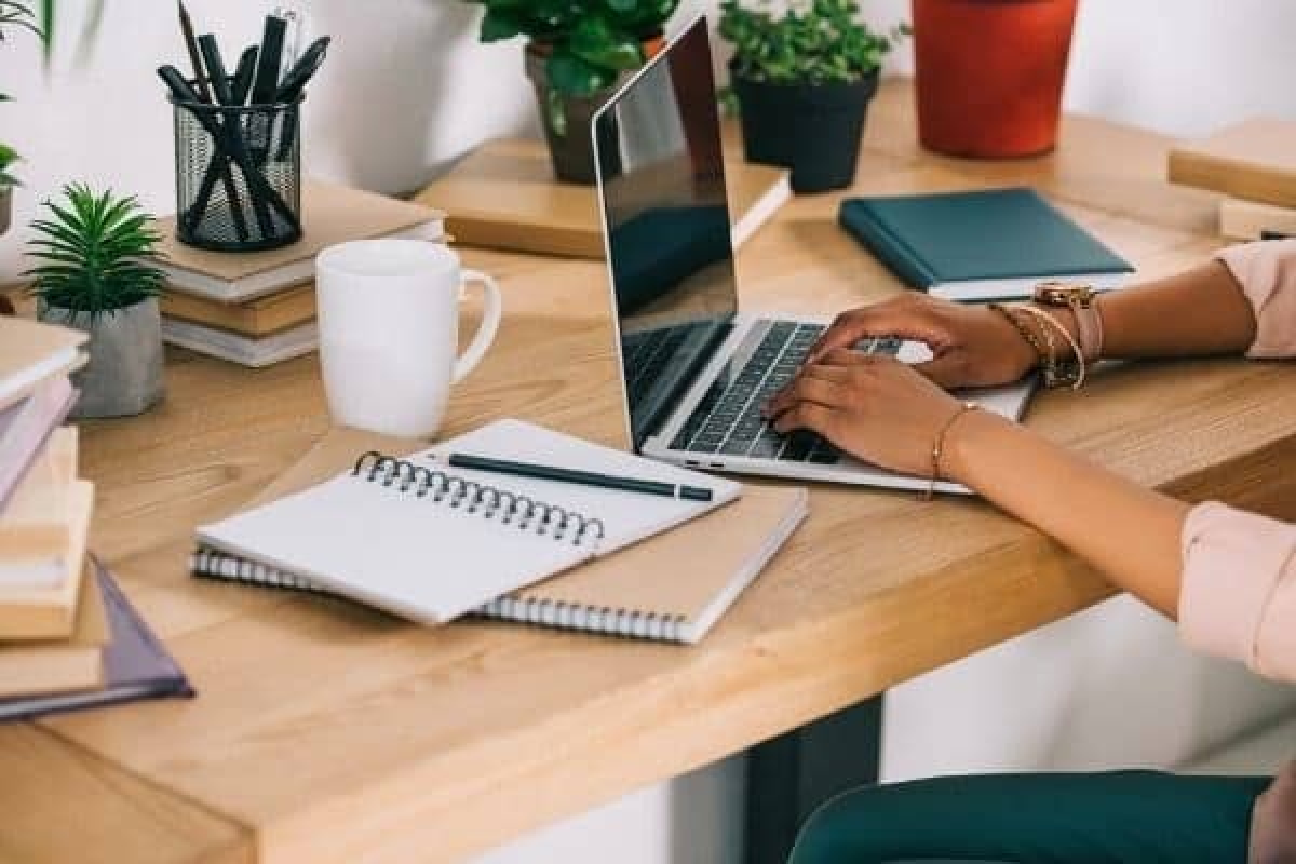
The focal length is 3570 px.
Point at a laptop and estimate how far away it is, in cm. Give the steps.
Position in the image: (700, 290)
Edge pixels: (618, 91), (787, 476)
Apparent span = √((787 − 618)² + (476 − 91)²) = 420 px
True span ≈ 18.8 cm
Depth = focal length × true span / apparent span = 3570 × 18.8 / 420 = 159.8 cm
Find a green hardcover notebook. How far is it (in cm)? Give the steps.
Position in the image: (979, 243)
Edge pixels: (843, 225), (1132, 268)
Apparent span = √((1132 − 843)² + (268 − 225)²) = 292 px
True span ≈ 14.7 cm
Depth = focal length × true span / apparent span = 3570 × 14.7 / 292 = 179.7 cm
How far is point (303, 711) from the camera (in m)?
1.31
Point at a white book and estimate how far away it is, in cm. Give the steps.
Position in the image: (456, 523)
Edge pixels: (201, 545), (741, 489)
Apparent span = √((741 − 201)² + (545 − 489)²) = 543 px
True span ≈ 21.6 cm
Depth = focal length × true span / apparent span = 3570 × 21.6 / 543 = 142.0 cm
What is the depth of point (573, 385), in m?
1.62
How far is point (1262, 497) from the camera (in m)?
1.56
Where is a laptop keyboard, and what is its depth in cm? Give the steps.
Position in the image: (759, 387)
Edge pixels: (690, 452), (897, 340)
Apparent span = √((897 − 690)² + (452 − 340)²) = 235 px
True span ≈ 10.5 cm
Depth = focal length × true span / apparent span = 3570 × 10.5 / 235 = 159.5 cm
